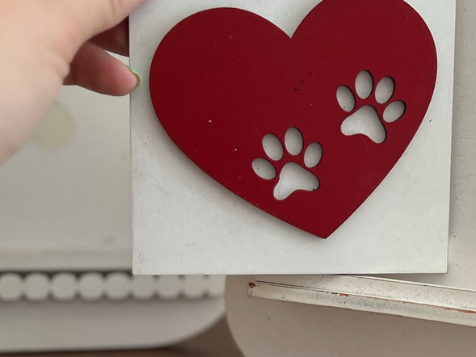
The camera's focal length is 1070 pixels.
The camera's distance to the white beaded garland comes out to 449 millimetres.
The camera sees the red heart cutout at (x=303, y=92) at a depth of 355 millimetres.
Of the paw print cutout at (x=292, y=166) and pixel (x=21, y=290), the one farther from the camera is pixel (x=21, y=290).
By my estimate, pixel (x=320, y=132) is 356 millimetres from the camera.
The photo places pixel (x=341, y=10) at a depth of 353 millimetres.
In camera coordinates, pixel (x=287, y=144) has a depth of 359 millimetres.
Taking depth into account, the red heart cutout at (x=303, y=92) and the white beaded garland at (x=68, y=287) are 157 millimetres apart.
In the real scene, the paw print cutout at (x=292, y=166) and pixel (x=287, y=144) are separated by 8 millimetres, point to point.
